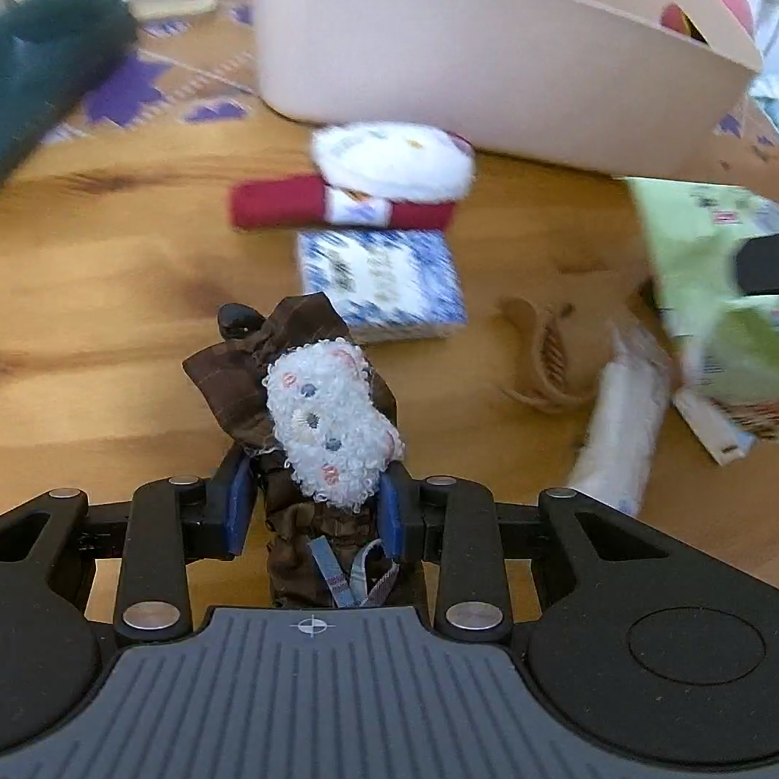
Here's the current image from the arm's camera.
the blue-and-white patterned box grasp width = 2.6 inches
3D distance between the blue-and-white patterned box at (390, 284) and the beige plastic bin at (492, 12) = 5.1 inches
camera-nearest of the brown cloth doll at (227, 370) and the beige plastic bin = the brown cloth doll
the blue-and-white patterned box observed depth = 9.0 inches
